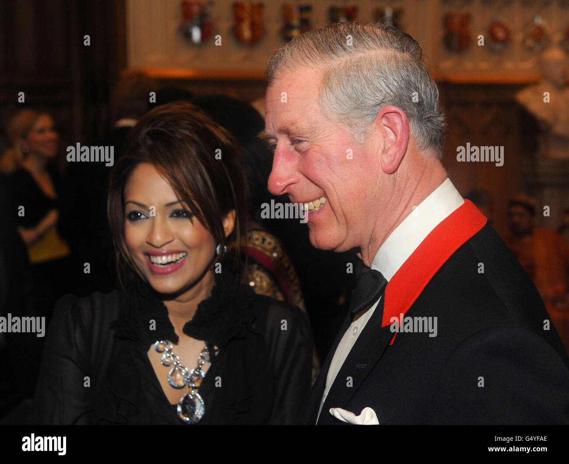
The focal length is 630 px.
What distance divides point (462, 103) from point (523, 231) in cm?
321

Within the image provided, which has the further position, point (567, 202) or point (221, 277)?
point (567, 202)

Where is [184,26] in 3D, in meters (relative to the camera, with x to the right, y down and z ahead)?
(-1.07, -2.21, 6.71)

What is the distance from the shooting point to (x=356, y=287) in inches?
57.5

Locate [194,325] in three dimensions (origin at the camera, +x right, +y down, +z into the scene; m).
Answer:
(-0.28, 0.29, 1.97)

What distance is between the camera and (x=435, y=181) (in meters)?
1.36

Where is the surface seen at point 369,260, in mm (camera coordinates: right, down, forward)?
(201, 68, 1487)

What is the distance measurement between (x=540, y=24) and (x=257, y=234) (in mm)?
6141

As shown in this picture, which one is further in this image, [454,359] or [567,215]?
[567,215]

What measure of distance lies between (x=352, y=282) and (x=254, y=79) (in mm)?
4635

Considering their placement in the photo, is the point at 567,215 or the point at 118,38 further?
the point at 118,38

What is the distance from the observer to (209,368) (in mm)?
1968

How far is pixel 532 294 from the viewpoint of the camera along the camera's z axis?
4.16ft

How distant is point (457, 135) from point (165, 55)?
11.1ft

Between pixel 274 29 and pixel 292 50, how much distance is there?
18.9ft

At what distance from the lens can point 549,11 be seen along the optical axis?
23.4ft

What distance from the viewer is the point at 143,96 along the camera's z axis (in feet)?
10.3

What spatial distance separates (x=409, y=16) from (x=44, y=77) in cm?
404

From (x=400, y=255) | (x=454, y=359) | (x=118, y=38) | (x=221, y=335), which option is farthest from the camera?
(x=118, y=38)

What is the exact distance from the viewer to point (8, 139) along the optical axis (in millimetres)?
6609

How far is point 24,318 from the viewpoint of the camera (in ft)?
10.3

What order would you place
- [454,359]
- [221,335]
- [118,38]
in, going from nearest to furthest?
1. [454,359]
2. [221,335]
3. [118,38]

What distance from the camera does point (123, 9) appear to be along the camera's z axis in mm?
6605
